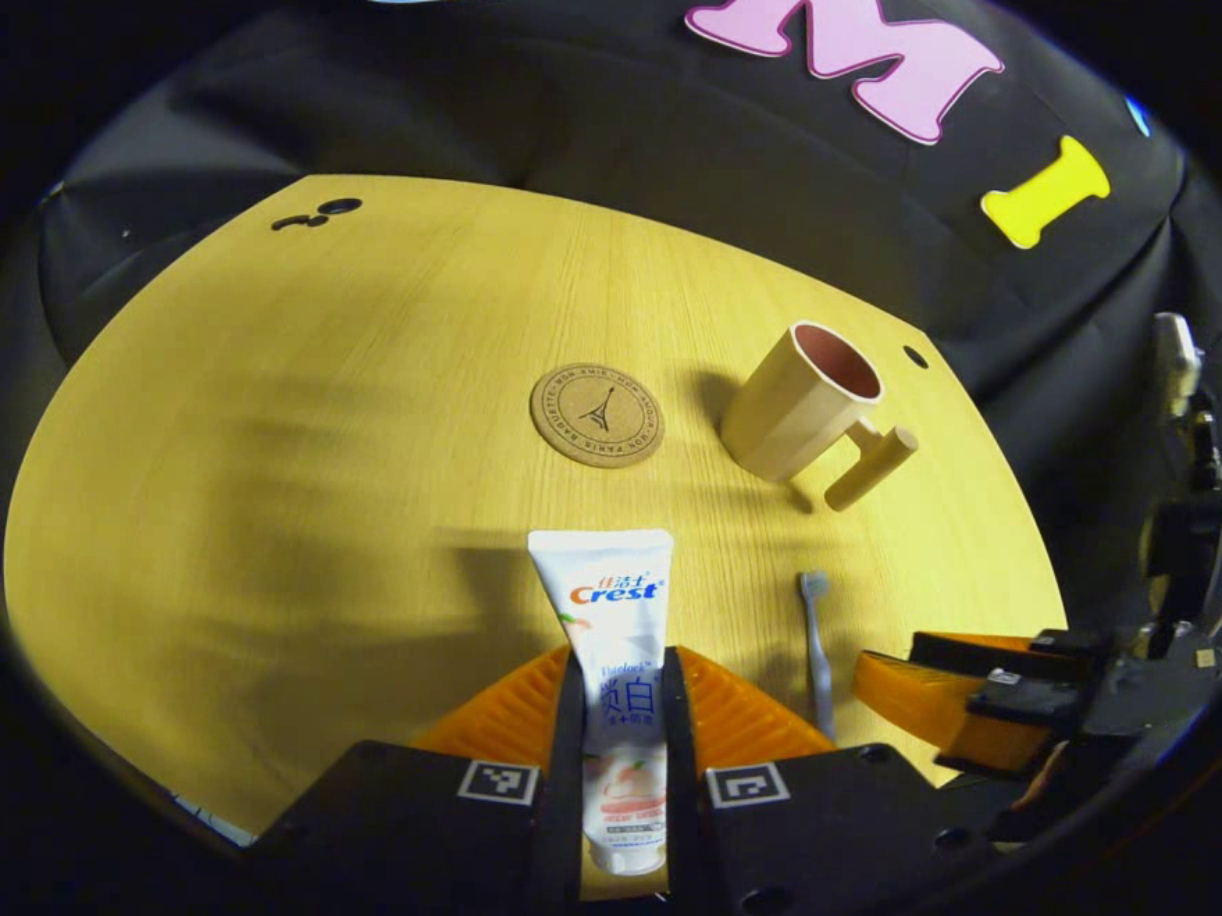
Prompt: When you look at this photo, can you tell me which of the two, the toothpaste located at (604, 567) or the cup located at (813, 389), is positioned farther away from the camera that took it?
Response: cup

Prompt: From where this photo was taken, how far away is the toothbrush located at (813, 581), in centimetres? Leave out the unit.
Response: 25.5

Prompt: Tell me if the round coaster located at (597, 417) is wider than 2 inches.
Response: yes

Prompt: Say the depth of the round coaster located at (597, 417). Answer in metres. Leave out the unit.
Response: 0.274

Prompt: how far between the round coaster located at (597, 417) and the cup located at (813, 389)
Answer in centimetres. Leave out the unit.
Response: 13.2

